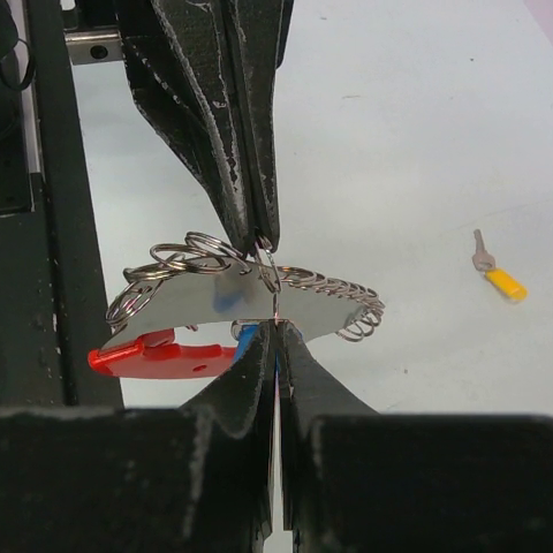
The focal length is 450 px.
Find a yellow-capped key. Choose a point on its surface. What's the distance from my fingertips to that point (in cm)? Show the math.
Where the fingertips would meet: pixel (277, 330), depth: about 14.9 cm
Yellow-capped key: pixel (484, 262), depth: about 48.3 cm
Forward = object depth - fingertip depth = 48.3 - 14.9 = 33.4 cm
Right of the fingertips: about 22.0 cm
Down from the fingertips: about -3.5 cm
Distance = sqrt(forward^2 + right^2 + down^2) = sqrt(33.4^2 + 22.0^2 + (-3.5)^2) = 40.1 cm
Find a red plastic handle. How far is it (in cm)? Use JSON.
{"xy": [153, 356], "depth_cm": 17.6}
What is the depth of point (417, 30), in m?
0.622
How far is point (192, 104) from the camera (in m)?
0.144
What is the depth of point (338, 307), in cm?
18.7
